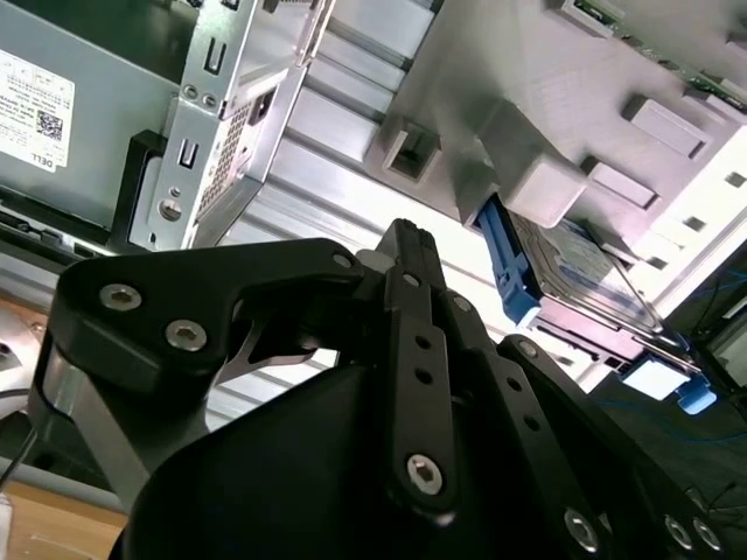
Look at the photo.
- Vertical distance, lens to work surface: 33.7 cm
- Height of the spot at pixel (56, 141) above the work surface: 16.1 cm
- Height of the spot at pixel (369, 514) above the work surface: 30.2 cm
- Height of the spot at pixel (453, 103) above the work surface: 0.0 cm
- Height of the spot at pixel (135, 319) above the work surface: 28.4 cm
